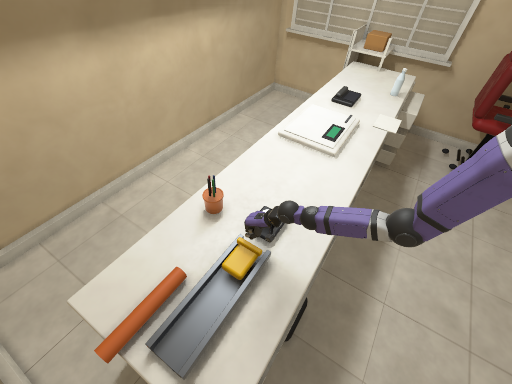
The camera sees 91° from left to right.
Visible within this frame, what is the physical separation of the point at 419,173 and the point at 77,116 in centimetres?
311.9

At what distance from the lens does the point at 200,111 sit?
110.35 inches

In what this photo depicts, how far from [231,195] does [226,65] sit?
216.0cm

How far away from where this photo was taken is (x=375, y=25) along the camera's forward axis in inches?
110.75

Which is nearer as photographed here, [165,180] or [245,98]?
[165,180]

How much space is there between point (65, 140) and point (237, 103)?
2.092 metres

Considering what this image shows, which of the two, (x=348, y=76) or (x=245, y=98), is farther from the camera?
(x=245, y=98)

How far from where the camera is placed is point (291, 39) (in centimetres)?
343.9

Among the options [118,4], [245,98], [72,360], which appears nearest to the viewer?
[72,360]

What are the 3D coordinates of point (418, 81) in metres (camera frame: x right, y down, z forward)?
(1.887, -1.283, 2.937)

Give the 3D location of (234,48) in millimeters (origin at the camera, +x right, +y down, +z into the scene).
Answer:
(-242, -1612, 2842)

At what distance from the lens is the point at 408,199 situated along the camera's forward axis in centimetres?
238.2

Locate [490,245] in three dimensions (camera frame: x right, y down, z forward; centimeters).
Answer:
(190.4, 43.4, 205.3)

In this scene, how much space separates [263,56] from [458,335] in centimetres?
347.3

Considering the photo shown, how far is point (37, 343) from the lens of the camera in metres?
1.406

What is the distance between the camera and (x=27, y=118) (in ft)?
4.996

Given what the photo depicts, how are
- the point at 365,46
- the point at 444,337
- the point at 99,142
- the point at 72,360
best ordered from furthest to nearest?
the point at 365,46 > the point at 99,142 > the point at 444,337 > the point at 72,360

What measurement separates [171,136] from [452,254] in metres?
2.691

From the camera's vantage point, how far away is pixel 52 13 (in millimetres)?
1419

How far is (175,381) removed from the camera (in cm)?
72.1

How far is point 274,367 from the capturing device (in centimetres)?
138.7

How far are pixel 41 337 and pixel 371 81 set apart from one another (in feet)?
10.322

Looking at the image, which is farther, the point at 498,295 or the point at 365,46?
the point at 365,46
